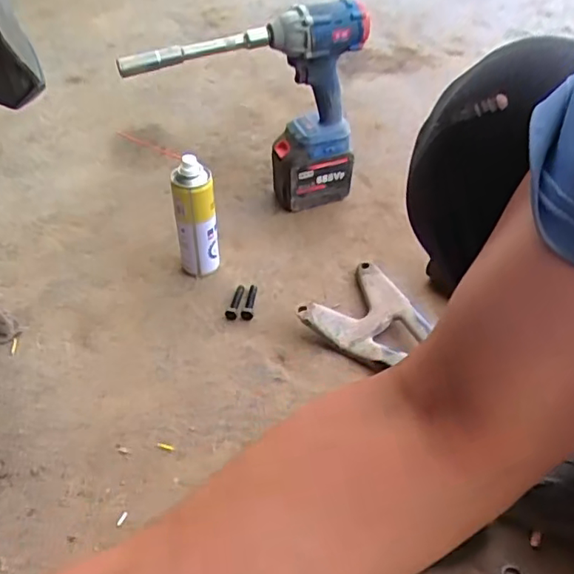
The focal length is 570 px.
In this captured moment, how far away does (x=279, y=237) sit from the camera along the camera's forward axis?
862 mm

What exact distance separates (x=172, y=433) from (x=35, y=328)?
0.822 ft

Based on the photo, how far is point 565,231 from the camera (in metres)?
0.222

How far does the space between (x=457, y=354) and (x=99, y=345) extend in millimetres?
547

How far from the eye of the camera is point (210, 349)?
70.1 cm

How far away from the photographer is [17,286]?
77.7 cm

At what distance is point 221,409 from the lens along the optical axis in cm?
63.1

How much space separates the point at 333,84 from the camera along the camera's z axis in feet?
2.697

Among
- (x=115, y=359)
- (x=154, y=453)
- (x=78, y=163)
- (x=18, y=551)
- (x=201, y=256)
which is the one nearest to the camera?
(x=18, y=551)

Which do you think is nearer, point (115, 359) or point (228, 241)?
point (115, 359)

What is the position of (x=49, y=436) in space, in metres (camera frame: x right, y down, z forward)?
(-0.258, 0.162, 0.612)

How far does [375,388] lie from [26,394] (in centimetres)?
50.1

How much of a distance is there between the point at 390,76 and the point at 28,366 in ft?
3.394

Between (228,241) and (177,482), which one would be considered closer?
(177,482)

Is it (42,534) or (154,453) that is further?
(154,453)

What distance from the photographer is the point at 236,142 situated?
3.501ft

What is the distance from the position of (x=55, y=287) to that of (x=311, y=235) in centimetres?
37.9

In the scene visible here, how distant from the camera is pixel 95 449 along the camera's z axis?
60.0 centimetres

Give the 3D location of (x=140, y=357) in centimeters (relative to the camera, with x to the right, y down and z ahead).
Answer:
(-18.2, 8.7, 69.7)

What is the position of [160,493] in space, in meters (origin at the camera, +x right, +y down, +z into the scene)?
(-0.127, 0.207, 0.567)

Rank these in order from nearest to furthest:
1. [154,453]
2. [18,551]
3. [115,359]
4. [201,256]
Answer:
1. [18,551]
2. [154,453]
3. [115,359]
4. [201,256]

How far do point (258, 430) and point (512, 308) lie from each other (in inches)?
16.66

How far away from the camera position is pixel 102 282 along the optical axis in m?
0.780
